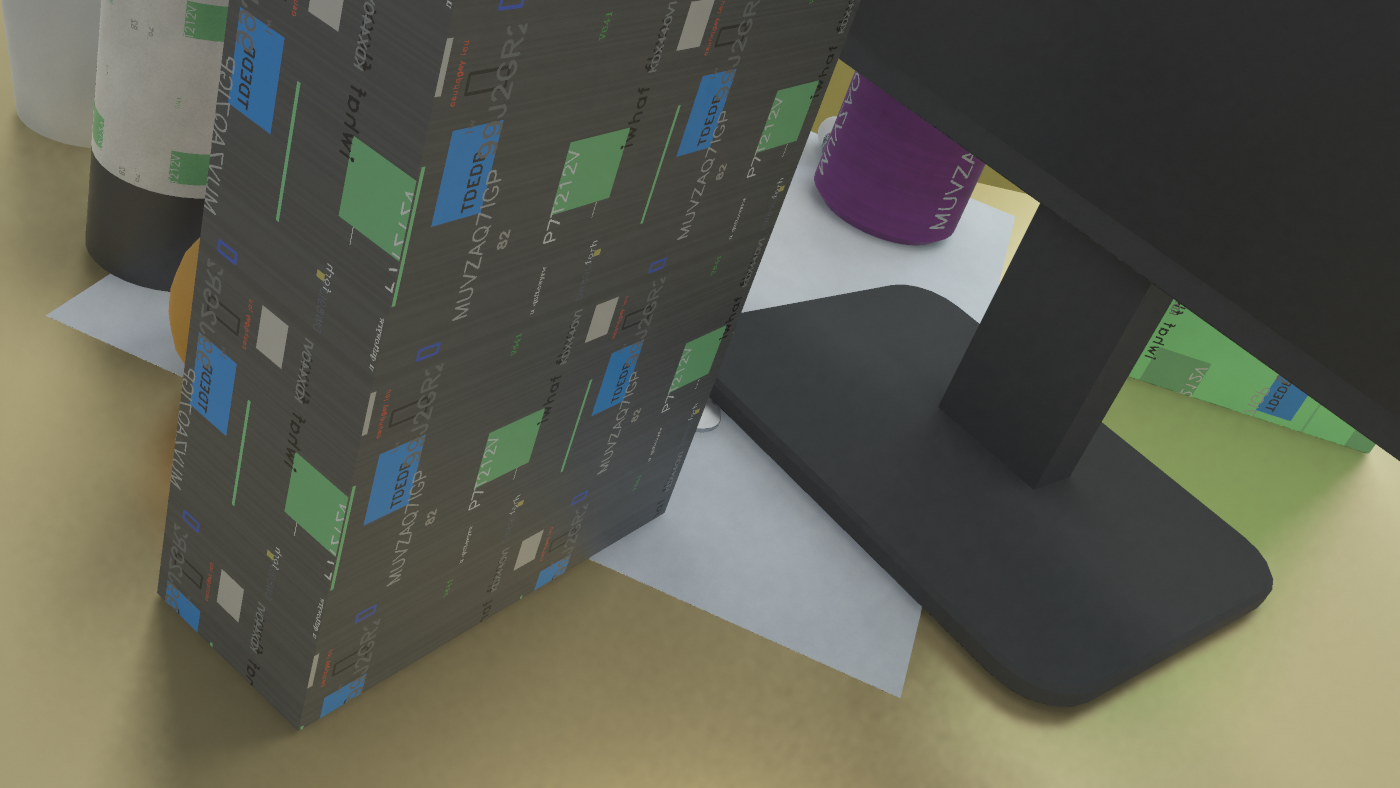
Estimate the camera's range to the surface at (3, 787). I need it in cm.
33.5 centimetres
Tell me the distance from the camera to the monitor at (1137, 205). I need it in cm.
49.3 centimetres
Looking at this photo, what's the depth of the surface at (1316, 74) in cm?
43.9 centimetres
I'm trying to tell which is farther from the camera, the surface at (923, 0) or the surface at (761, 188).
the surface at (923, 0)
